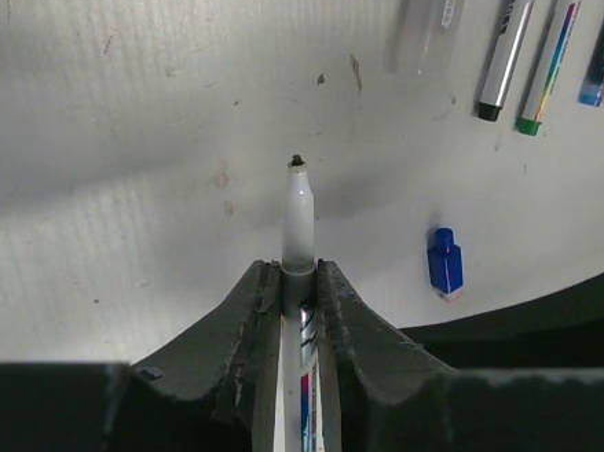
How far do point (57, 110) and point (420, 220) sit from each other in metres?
0.167

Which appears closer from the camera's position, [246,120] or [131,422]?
[131,422]

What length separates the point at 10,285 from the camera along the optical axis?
17.4cm

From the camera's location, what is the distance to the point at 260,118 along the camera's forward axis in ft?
0.645

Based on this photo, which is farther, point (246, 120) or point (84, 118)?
point (246, 120)

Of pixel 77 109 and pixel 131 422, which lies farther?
pixel 77 109

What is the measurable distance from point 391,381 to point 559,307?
12.1 centimetres

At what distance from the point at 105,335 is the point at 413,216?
145mm

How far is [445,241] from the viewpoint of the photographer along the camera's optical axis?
0.263 m

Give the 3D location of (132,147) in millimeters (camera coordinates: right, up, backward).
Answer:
(-56, 26, -177)

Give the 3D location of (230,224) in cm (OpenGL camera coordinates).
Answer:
(-2.7, 0.1, -20.7)

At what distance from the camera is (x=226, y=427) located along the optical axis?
55mm

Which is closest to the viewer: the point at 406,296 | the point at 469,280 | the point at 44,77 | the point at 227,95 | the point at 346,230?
the point at 44,77

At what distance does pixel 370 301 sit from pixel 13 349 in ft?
0.506

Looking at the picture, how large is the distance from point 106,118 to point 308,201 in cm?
7.8

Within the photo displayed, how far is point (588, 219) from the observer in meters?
0.336

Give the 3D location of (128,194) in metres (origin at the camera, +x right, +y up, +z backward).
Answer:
(-0.059, 0.011, -0.182)

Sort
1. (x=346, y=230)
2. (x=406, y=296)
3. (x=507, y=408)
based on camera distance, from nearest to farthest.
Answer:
(x=507, y=408), (x=346, y=230), (x=406, y=296)

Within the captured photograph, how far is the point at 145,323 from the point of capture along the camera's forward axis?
0.204 meters

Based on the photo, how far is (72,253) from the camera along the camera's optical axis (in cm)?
18.0

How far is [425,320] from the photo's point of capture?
29.1 centimetres

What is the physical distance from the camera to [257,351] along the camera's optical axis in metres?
0.089

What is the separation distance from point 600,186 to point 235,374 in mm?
324
